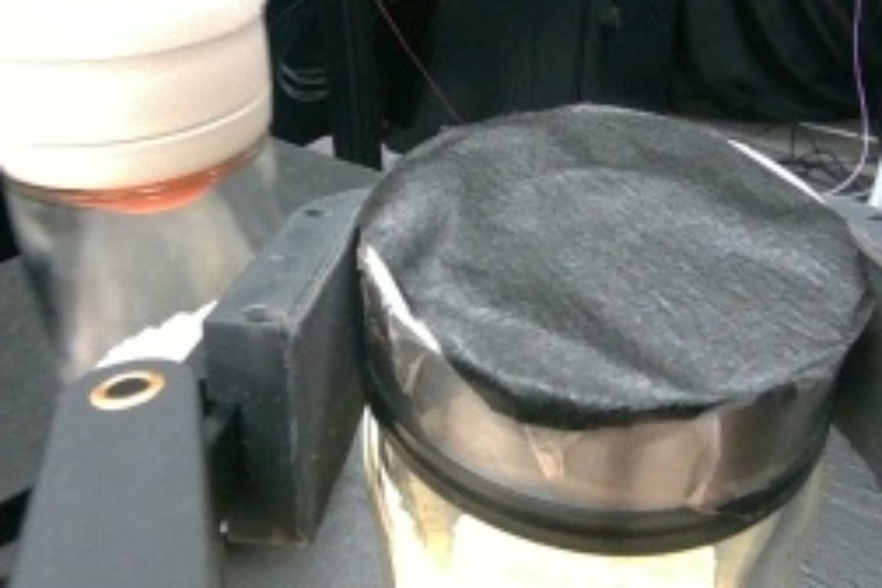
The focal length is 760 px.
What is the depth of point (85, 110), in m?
0.132
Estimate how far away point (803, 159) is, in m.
2.212
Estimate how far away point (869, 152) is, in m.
2.100
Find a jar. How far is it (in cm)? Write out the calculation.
Location: (103, 29)
Edge pixels: (1, 175), (266, 76)
Size in the image = √((266 - 1)² + (175 - 76)²) = 283 px
True size ≈ 5.2 cm
Distance from the camera = focal length · true size / size in the image = 760 · 5.2 / 283 = 14.0 cm
